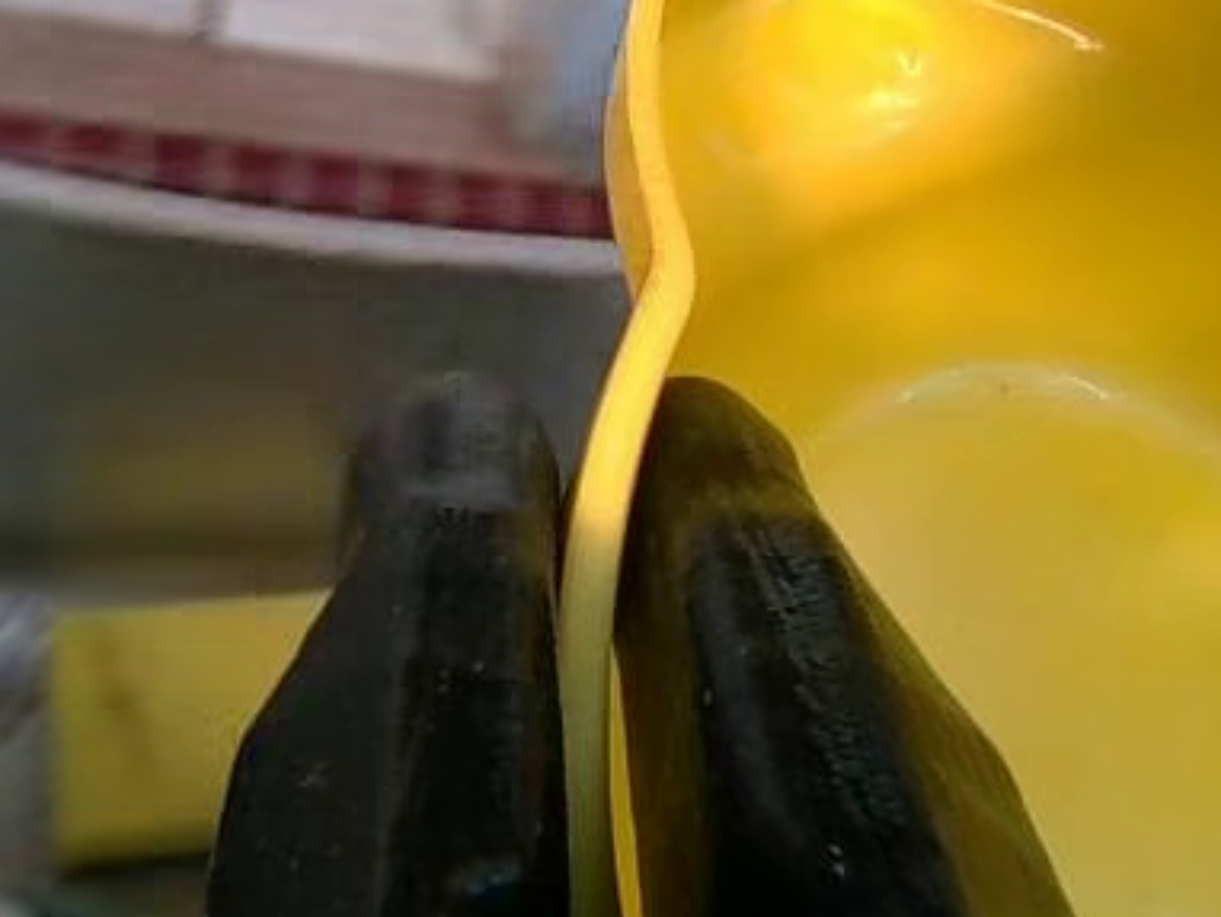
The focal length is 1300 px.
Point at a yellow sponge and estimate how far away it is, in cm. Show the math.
Pixel: (158, 688)
Edges: (184, 604), (189, 850)
Apparent span = sqrt((189 - 184)**2 + (850 - 604)**2) = 246 px
Real span ~ 6.6 cm
Distance from the camera = focal length * real span / apparent span = 1300 * 6.6 / 246 = 34.9 cm
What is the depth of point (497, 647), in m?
0.067
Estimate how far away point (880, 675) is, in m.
0.066
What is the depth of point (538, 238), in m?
0.336
